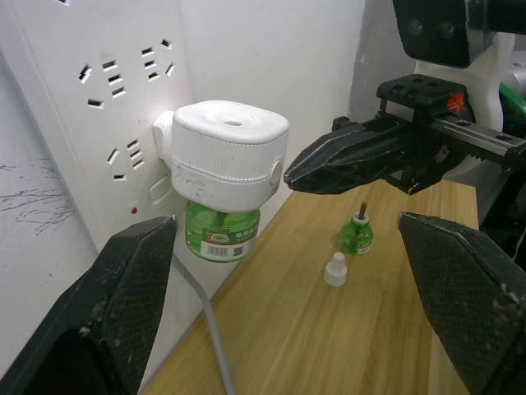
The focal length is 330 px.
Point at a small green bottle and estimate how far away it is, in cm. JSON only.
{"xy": [357, 235], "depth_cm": 41.0}
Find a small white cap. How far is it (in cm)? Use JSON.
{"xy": [334, 269], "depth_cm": 37.1}
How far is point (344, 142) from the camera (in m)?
0.158
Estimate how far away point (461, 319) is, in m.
0.072
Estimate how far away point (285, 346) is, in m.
0.316
